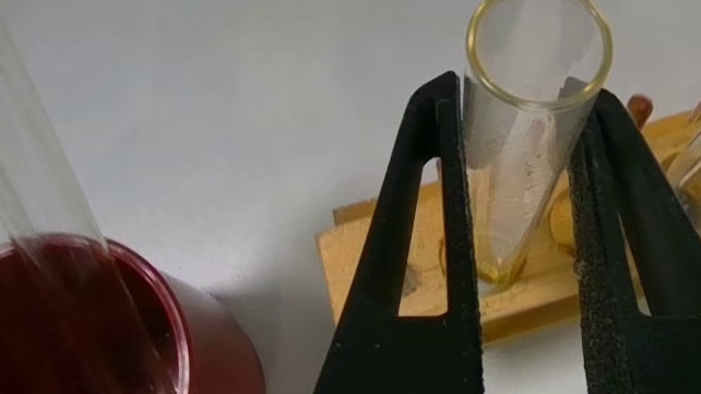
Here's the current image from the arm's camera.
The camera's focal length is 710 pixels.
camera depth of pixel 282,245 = 28.6 centimetres
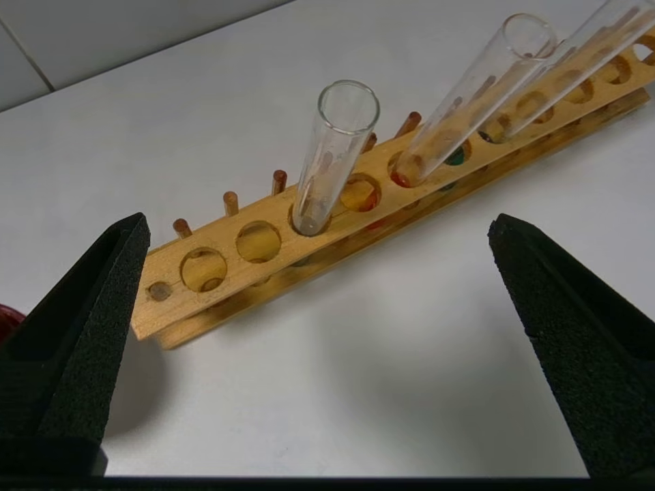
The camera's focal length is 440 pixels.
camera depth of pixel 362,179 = 23.9 centimetres
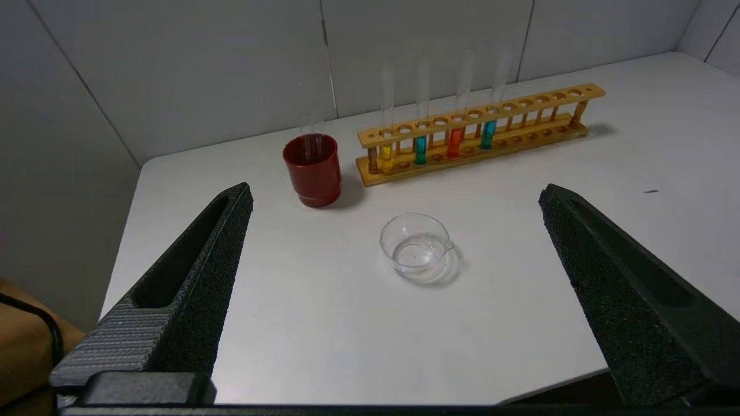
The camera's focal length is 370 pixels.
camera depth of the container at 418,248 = 50.9 centimetres
